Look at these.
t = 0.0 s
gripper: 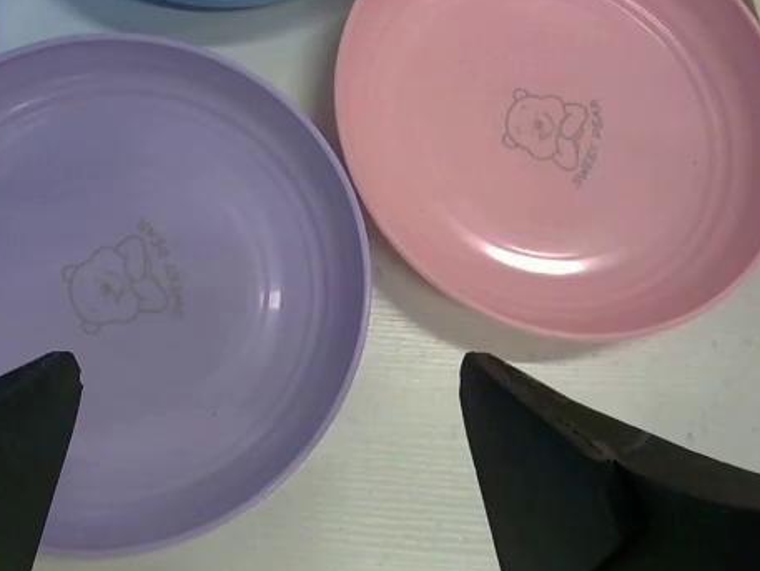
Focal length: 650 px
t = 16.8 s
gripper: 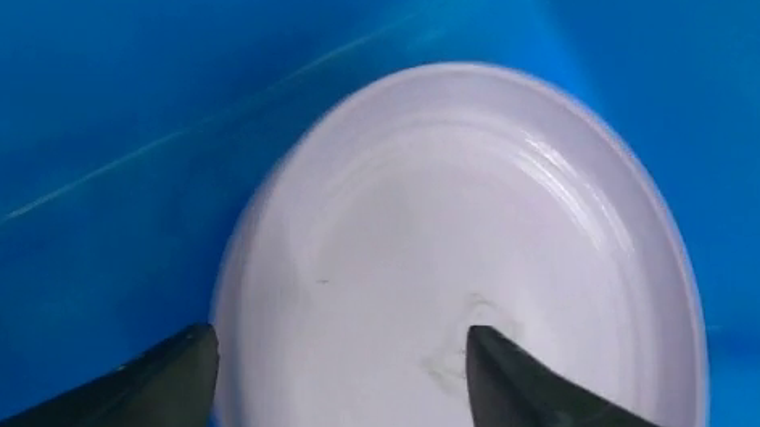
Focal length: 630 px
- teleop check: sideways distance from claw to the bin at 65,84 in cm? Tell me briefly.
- 9.1 cm to the left.
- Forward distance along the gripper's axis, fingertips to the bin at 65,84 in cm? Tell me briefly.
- About 8.7 cm along the axis.
